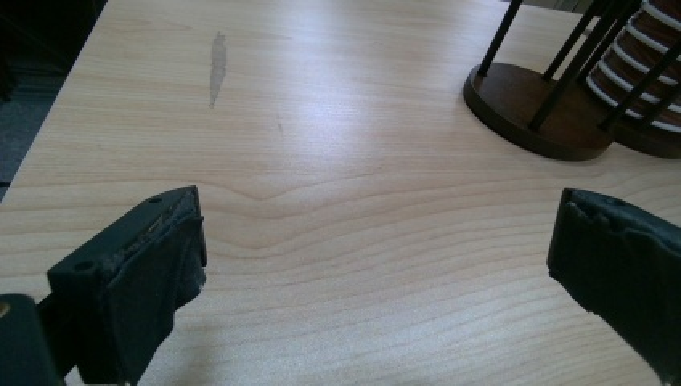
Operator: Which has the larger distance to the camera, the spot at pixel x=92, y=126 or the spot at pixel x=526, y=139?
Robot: The spot at pixel x=526, y=139
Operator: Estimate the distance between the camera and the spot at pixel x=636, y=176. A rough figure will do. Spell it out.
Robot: Twenty-three centimetres
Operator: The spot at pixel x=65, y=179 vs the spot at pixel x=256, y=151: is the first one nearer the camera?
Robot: Yep
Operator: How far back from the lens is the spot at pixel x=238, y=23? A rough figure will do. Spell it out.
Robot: Twenty-six centimetres
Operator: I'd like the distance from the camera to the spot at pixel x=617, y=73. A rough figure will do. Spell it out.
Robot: Twenty-six centimetres
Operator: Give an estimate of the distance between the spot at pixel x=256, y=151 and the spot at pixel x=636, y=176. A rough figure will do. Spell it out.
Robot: Twenty-five centimetres
